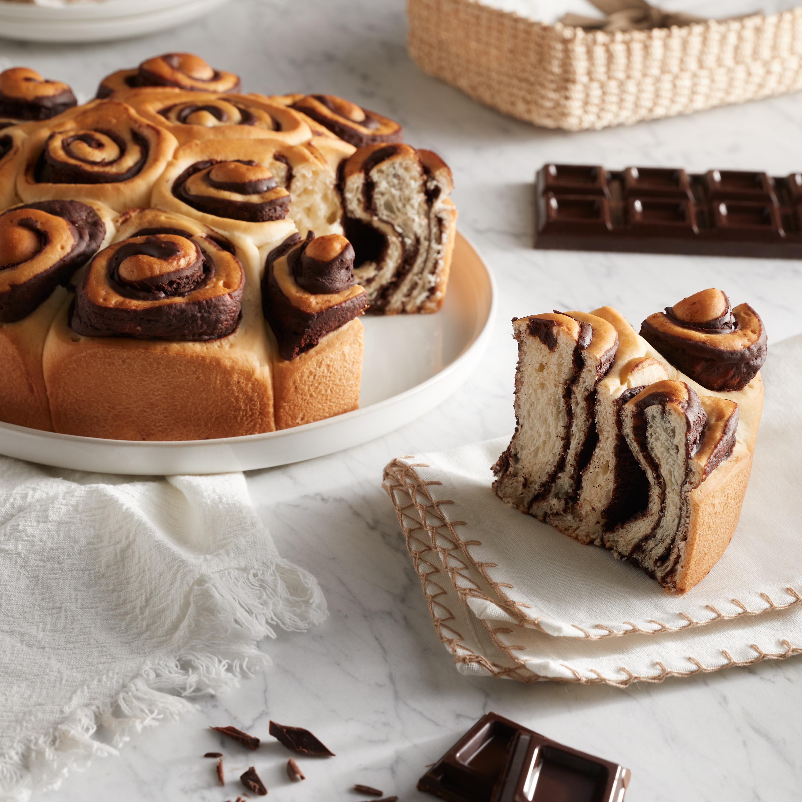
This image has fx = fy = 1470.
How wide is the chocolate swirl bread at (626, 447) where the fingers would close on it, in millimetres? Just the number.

88

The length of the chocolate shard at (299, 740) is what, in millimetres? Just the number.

23

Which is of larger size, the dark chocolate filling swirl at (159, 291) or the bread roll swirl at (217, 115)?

bread roll swirl

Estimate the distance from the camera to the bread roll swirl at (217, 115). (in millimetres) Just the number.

650

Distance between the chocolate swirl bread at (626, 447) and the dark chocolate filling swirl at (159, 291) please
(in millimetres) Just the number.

182

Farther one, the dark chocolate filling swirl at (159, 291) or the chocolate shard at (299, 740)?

dark chocolate filling swirl

